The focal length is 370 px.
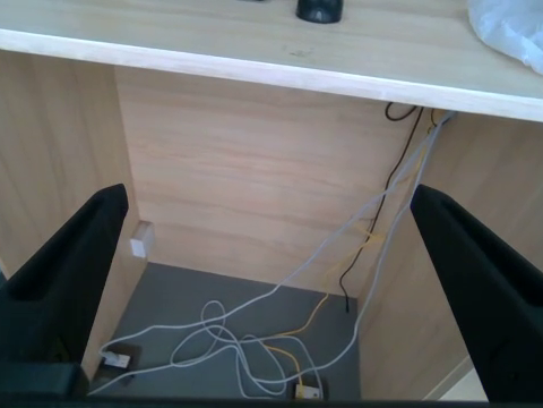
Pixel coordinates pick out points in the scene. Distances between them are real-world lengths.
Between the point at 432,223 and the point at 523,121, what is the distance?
56.2cm

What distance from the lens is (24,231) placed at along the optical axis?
616mm

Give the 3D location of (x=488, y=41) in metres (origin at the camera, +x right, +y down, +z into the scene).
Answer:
(0.216, -0.163, 0.391)

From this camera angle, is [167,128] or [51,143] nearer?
[51,143]

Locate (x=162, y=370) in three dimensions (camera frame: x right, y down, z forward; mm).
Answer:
(-322, 488, 1066)

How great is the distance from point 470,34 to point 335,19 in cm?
14.8

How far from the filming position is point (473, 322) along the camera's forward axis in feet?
0.330

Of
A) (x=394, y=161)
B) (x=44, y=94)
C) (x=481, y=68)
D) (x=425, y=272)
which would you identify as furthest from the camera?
(x=394, y=161)

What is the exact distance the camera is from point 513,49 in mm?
359

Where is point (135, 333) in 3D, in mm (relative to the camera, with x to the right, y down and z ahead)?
(-426, 404, 1126)

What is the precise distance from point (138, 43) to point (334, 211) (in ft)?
2.648

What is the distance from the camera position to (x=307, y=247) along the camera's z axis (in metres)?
1.152

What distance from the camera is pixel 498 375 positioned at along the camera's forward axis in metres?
0.090

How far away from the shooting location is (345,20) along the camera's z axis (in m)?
0.416

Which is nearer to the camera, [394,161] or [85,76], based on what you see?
[85,76]

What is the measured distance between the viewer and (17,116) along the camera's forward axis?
54.5 cm

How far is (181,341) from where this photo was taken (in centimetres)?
112.5

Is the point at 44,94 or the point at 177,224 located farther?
the point at 177,224

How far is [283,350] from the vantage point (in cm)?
113.0

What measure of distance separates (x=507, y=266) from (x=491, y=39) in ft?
1.243

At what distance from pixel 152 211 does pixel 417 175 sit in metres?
0.733

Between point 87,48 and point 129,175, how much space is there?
0.732 meters

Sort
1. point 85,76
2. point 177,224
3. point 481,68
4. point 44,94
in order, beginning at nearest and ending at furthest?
point 481,68 → point 44,94 → point 85,76 → point 177,224
